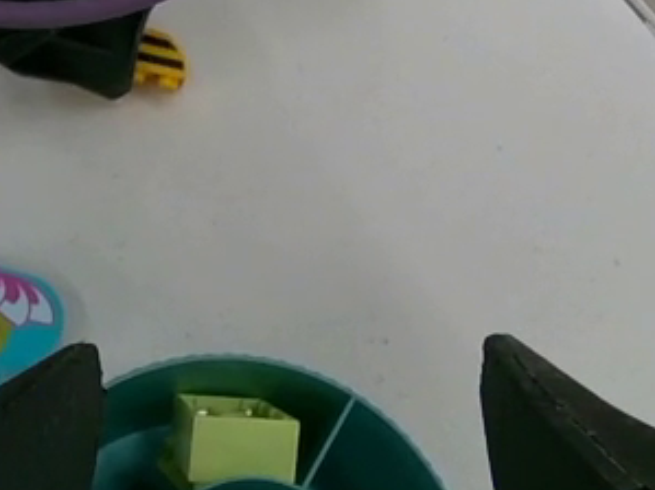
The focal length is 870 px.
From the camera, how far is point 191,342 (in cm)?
36.9

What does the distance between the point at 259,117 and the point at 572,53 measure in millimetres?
209

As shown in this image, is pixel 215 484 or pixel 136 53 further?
pixel 136 53

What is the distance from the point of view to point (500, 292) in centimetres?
42.8

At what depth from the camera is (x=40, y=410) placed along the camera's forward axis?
117mm

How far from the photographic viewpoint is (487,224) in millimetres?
444

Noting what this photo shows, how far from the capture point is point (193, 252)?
388mm

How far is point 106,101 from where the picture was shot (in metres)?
0.411

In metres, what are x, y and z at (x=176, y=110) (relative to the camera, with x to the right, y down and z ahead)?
(-0.073, -0.065, 0.420)

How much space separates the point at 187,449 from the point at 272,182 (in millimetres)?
185

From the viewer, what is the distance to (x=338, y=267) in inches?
16.02

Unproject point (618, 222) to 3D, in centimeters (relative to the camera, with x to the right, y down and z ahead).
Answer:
(15.8, -1.2, 47.1)

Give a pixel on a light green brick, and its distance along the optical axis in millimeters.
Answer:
(233, 436), 251 millimeters

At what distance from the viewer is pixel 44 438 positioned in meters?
0.117

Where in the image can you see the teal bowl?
(439, 473)

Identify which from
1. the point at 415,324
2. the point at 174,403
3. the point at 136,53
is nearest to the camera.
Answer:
the point at 174,403

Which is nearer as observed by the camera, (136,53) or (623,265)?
(136,53)

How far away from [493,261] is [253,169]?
128 millimetres

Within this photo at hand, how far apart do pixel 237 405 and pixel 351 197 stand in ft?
0.521
